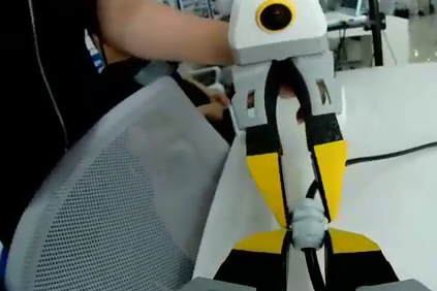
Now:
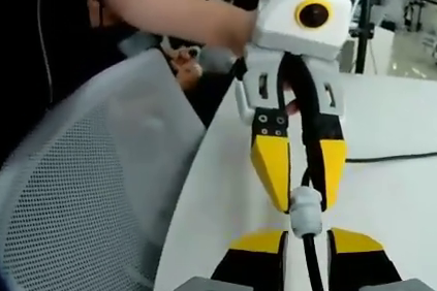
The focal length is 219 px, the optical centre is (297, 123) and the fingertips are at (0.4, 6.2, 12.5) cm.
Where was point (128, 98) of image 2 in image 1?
[150, 127]
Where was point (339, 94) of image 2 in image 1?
[335, 90]
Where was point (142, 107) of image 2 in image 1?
[165, 133]
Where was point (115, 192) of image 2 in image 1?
[147, 216]
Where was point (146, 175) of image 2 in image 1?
[178, 197]
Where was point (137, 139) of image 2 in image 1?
[167, 163]
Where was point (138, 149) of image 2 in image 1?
[169, 172]
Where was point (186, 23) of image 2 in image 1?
[183, 46]
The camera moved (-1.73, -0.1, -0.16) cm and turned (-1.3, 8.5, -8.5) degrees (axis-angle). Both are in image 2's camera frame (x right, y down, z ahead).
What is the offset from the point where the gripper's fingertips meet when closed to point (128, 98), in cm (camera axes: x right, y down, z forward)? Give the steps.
Match in image 1: (150, 127)
Lens distortion: too large to triangulate
Depth by eye ≈ 22.6 cm
Right of the camera ≈ -22.4 cm
Down from the camera ≈ -3.4 cm
From the fingertips = (right, down, depth) − fingertips = (-22.4, -3.4, 22.6) − (0.4, 6.2, 12.5) = (-22.8, -9.6, 10.1) cm
Between the fingers? no
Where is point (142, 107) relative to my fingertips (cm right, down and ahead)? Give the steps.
Match in image 1: (165, 133)
Lens distortion: too large to triangulate
Depth by eye ≈ 24.5 cm
Right of the camera ≈ -21.3 cm
Down from the camera ≈ -2.2 cm
From the fingertips = (right, down, depth) − fingertips = (-21.3, -2.2, 24.5) − (0.4, 6.2, 12.5) = (-21.7, -8.4, 12.0) cm
Between the fingers? no
